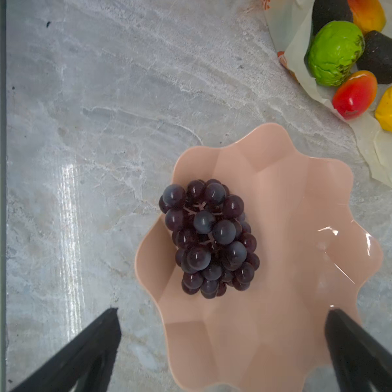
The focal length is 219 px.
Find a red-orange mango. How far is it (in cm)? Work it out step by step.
Position in the image: (354, 94)
Edges: (343, 82), (369, 106)
Size in pixels = √((369 - 343)² + (106 - 82)²) = 35 px
True size ≈ 4.7 cm
Depth = focal length · true size / size in pixels = 219 · 4.7 / 35 = 29.4 cm
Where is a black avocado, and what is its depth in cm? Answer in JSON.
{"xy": [385, 59], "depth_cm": 32.8}
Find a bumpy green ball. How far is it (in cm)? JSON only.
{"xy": [334, 53], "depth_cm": 28.8}
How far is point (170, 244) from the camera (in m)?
0.217
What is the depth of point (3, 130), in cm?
23.2
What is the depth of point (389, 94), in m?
0.328
